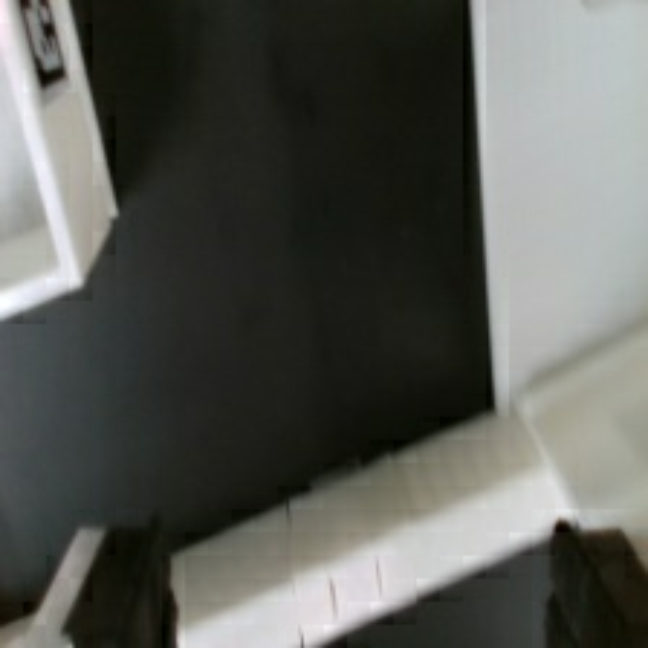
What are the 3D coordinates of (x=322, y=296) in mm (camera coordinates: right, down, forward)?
(-3, -5, 198)

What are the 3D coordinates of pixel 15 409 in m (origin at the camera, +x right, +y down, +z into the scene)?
(-0.128, 0.021, 0.187)

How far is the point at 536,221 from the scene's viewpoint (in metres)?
0.206

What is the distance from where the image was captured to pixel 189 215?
0.594 feet

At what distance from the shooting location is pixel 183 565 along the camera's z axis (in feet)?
0.683

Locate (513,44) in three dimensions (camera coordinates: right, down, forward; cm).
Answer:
(7.5, -6.3, 18.6)

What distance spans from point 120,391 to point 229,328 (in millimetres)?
48

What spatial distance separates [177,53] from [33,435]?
10.9cm

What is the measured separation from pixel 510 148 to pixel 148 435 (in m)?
0.171

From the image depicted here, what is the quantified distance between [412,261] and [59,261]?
5.25 inches

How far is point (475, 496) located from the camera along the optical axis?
0.651 feet

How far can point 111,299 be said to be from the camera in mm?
184

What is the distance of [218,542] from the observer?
21.2 cm

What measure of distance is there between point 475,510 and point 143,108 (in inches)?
6.40

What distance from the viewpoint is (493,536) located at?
201mm

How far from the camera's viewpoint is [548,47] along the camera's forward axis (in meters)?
0.189

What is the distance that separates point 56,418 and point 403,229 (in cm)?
15.2

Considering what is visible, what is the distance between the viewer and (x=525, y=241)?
0.678 feet
